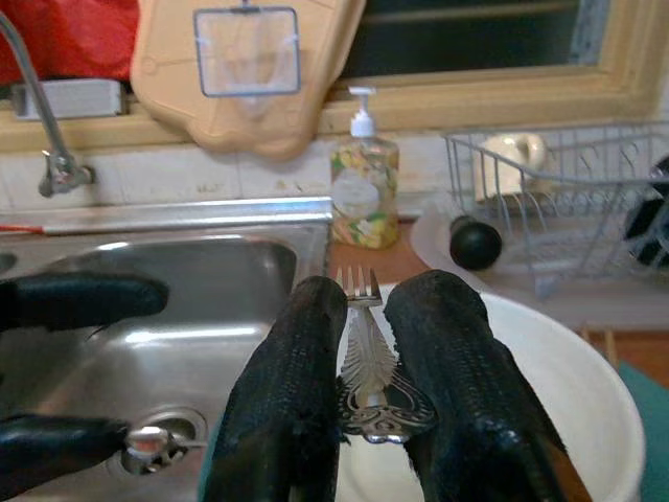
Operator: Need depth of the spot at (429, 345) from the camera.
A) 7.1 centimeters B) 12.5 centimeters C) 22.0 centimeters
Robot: A
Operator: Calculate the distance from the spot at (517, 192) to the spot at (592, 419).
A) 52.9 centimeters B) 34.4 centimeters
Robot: B
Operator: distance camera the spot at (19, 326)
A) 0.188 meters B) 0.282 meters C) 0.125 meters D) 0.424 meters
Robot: A
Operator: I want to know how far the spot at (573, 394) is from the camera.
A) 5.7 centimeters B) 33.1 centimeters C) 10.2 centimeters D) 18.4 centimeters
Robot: D
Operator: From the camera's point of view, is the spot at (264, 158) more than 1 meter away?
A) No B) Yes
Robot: A
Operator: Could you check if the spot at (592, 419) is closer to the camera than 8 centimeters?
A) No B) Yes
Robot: A
